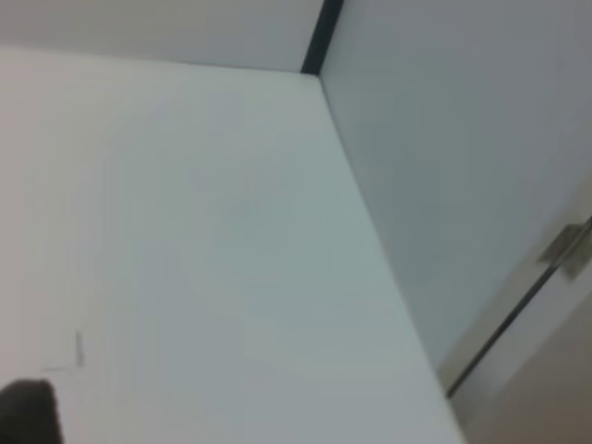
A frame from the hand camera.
Give me the range from the camera to point <99, 400>. Roughly 20.4 inches.
Where along the depth axis is point <502, 82>, counting from the camera? Roughly 20.7 inches.
Is the camera closer to point <203, 108> than to point <105, 222>? No.
Based on this photo, what's the distance between point <311, 307> and point <203, 108>? Roughly 10.6 inches.
What's the distance to point <311, 307> from the camera position? Roughly 24.5 inches.
